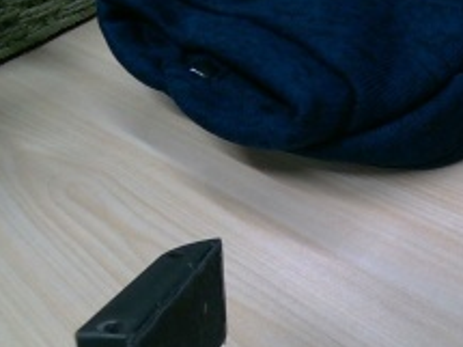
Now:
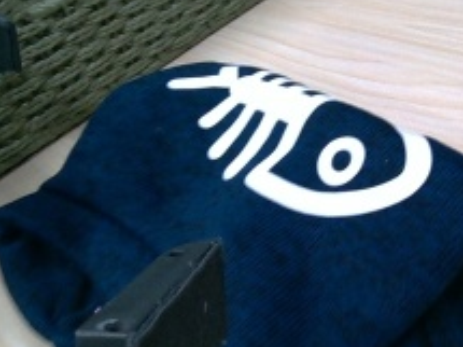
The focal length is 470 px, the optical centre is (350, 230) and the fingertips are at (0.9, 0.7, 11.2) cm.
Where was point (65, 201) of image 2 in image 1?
out of view
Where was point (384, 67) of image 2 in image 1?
out of view
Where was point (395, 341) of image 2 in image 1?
out of view
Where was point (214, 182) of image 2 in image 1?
out of view
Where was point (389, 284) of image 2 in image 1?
out of view
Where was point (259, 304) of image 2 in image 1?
[358, 25]
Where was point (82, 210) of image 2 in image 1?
[177, 1]
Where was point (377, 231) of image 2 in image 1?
out of view
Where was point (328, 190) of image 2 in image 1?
out of view
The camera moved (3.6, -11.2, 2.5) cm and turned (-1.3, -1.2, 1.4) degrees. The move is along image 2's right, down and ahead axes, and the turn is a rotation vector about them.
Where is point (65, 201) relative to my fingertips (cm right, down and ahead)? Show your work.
Match in image 1: out of view, so can't triangulate
Depth by eye ≈ 21.4 cm
Right of the camera = (x - centre x) * depth / focal length = (65 - 350) * 21.4 / 470 = -13.0 cm
Down from the camera = (y - centre y) * depth / focal length = (201 - 230) * 21.4 / 470 = -1.3 cm
Offset = (right, down, depth) - fingertips = (-13.0, -1.3, 21.4) - (0.9, 0.7, 11.2) = (-13.9, -2.0, 10.2) cm
Would the fingertips close on that exact spot? no
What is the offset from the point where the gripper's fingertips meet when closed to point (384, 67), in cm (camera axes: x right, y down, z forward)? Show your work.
Match in image 1: out of view, so can't triangulate
Depth by eye ≈ 31.6 cm
Right of the camera = (x - centre x) * depth / focal length = (384 - 350) * 31.6 / 470 = 2.3 cm
Down from the camera = (y - centre y) * depth / focal length = (67 - 230) * 31.6 / 470 = -11.0 cm
Offset = (right, down, depth) - fingertips = (2.3, -11.0, 31.6) - (0.9, 0.7, 11.2) = (1.4, -11.7, 20.4) cm
Would the fingertips close on that exact spot? no
